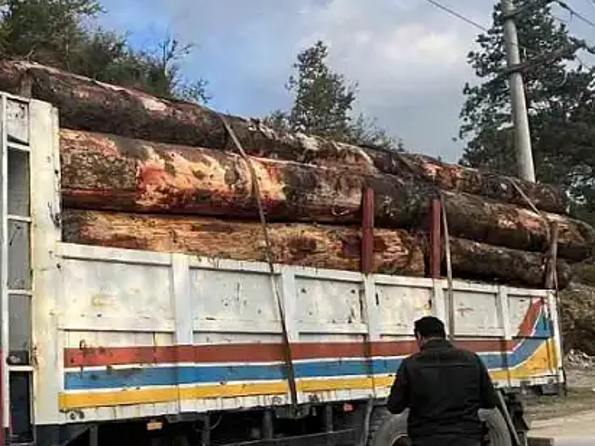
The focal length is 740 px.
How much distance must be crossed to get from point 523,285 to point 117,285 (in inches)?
198

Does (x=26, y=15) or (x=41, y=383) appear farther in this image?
(x=26, y=15)

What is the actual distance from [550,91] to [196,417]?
34323mm

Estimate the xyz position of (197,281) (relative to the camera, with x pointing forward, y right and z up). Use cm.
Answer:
(450, -62, -36)

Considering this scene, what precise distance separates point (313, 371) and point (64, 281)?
2.02 m

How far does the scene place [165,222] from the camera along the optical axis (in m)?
4.55

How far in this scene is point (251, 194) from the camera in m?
5.08

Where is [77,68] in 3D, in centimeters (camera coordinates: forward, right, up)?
(1811, -548, 381)

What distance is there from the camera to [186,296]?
437 centimetres

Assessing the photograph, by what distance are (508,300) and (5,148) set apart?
16.9ft

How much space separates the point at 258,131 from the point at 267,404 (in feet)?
6.73

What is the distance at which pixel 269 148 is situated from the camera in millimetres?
5711

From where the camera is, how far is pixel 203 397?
4.32 m

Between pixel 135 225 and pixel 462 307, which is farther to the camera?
pixel 462 307

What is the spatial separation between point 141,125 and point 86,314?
1414 mm

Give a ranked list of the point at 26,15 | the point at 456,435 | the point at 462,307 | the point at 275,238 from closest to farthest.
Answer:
the point at 456,435, the point at 275,238, the point at 462,307, the point at 26,15

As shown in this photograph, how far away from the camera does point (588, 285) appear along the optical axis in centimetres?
3273

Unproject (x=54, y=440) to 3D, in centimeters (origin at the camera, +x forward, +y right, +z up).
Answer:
(361, -125, -112)

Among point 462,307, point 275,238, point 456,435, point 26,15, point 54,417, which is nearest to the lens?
point 54,417

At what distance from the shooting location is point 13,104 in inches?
150

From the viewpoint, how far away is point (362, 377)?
5.56 metres

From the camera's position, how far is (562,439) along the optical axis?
11309mm
